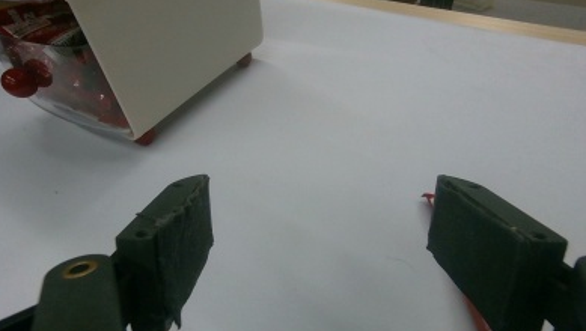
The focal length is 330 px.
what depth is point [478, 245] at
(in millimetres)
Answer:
77 millimetres
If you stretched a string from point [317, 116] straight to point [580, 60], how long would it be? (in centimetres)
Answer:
24.7 centimetres
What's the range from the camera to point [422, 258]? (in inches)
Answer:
6.5 inches
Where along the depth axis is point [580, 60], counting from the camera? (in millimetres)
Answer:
292 millimetres
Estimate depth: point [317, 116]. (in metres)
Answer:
0.249 metres
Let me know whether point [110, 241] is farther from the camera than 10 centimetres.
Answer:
yes
